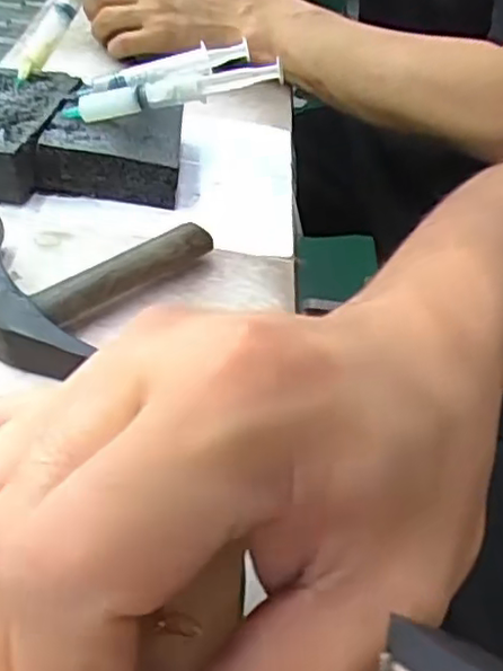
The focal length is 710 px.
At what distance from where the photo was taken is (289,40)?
56.7 centimetres

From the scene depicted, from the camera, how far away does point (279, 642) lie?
0.436 feet

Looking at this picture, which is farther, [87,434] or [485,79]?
[485,79]

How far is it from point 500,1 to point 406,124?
111 mm

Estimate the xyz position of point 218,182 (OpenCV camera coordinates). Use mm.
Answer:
(-29, -132, 604)

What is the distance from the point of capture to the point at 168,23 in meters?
0.596

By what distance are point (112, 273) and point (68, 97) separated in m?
0.180

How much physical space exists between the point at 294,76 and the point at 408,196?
412mm

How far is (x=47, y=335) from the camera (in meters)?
0.320

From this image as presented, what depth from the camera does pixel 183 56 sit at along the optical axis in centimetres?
46.9

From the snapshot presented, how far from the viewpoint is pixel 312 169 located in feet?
2.936

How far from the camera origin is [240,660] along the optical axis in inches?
5.15

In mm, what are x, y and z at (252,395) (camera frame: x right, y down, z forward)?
(0, 10, 116)

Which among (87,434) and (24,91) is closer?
(87,434)

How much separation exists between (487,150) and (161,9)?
29.5 cm

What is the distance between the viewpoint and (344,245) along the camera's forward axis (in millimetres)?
995

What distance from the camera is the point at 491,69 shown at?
0.530m

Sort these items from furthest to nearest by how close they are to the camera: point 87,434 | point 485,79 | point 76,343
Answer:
point 485,79 > point 76,343 > point 87,434

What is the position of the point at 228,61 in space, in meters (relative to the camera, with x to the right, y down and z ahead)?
(-0.016, -0.188, 0.480)

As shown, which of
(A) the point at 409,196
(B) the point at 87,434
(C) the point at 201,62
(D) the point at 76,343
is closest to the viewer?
(B) the point at 87,434

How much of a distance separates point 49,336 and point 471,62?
392mm

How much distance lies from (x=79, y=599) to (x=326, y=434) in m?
0.047

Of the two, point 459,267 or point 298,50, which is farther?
point 298,50
